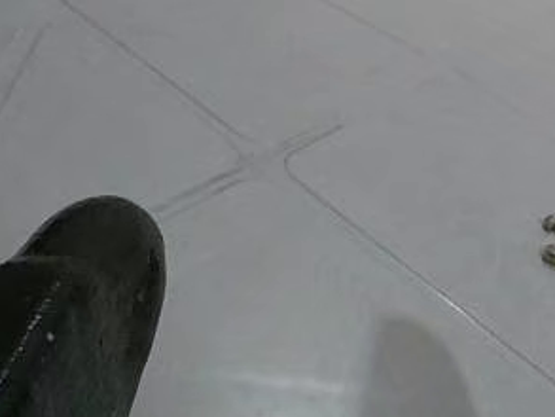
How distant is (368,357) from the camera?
0.514ft

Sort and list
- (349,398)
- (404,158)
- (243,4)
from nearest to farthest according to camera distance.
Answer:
(349,398) → (404,158) → (243,4)

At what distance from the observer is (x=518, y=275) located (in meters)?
0.191

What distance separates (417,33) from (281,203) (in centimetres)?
15.5

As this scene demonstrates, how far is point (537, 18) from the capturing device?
14.87 inches

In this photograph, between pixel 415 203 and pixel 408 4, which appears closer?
pixel 415 203

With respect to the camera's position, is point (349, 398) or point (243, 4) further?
point (243, 4)

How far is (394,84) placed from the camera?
0.270 metres

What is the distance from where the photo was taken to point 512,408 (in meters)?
0.153

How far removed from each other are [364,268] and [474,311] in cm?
2.7

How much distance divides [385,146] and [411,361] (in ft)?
0.287

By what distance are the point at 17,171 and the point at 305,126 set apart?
8.4cm

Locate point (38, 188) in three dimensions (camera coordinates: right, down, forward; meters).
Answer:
(-0.052, -0.005, 0.177)

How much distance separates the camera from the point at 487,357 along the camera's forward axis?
16.4 centimetres

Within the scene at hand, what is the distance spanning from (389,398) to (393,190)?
7.5 centimetres

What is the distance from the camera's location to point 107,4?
267 mm

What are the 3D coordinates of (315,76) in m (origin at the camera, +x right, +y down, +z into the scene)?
(0.013, -0.044, 0.259)

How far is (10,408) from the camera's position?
0.064 m

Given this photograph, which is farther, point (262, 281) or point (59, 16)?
point (59, 16)

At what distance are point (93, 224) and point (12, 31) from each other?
6.32 inches

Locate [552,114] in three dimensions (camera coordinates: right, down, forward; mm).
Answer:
(103, -35, 280)

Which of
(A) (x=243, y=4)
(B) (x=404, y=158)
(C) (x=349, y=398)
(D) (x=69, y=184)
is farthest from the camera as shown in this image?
(A) (x=243, y=4)

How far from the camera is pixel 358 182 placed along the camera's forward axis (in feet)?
0.689
